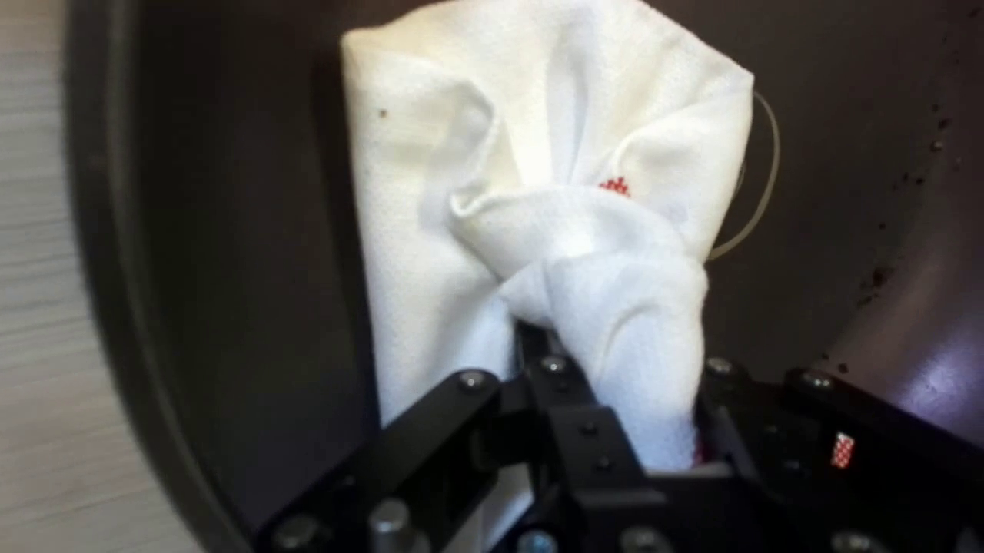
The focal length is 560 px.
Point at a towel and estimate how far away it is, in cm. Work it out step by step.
Pixel: (551, 114)
Edges: (354, 185), (711, 246)
Span in the image = sqrt((711 - 354)**2 + (246 - 185)**2) = 362 px
Actual span ~ 9.7 cm
Depth = focal length * actual span / span in the image = 560 * 9.7 / 362 = 15.0 cm
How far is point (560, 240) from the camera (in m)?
0.144
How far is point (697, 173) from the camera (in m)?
0.152
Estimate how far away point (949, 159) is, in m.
0.223
